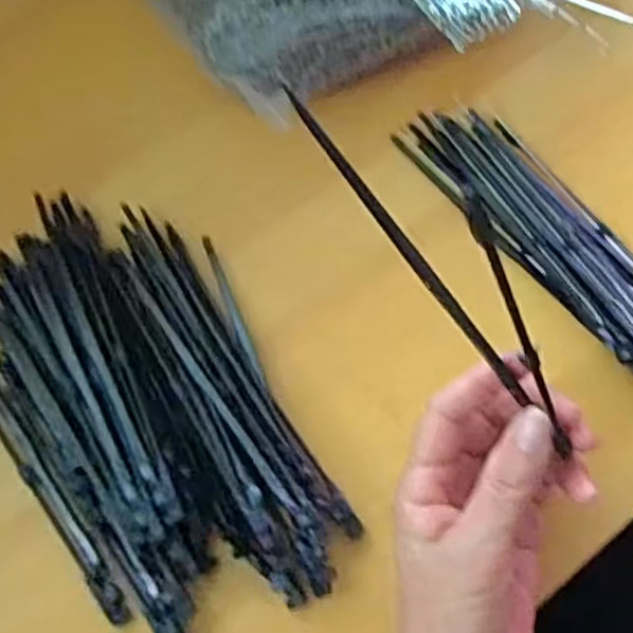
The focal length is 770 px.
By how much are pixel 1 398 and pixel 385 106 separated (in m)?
0.257

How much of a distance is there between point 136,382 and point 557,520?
208 millimetres

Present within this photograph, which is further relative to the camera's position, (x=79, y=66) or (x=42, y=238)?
(x=79, y=66)

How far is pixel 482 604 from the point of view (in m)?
0.299

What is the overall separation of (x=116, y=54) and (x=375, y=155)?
21.2 centimetres

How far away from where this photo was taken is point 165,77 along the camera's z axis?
0.517 meters

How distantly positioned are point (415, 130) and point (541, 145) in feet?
0.241

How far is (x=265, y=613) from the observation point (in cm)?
36.5

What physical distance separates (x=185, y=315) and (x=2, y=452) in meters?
0.107

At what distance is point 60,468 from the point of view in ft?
1.296

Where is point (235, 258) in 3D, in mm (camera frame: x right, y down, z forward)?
(-43, -33, 429)

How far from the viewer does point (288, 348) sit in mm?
404

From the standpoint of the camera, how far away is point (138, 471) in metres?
0.370

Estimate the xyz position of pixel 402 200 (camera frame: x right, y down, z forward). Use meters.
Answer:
(0.049, -0.066, 0.427)

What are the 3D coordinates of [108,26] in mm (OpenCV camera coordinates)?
(-145, -204, 542)

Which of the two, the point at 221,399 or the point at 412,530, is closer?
the point at 412,530

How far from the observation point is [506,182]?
0.414 meters

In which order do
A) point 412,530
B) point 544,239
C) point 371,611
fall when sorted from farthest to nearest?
point 544,239 > point 371,611 > point 412,530

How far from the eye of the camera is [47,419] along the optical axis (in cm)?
40.4

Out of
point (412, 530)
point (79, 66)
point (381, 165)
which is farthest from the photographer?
point (79, 66)

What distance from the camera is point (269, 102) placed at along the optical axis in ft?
1.377

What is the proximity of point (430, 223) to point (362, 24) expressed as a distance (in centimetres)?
12.2
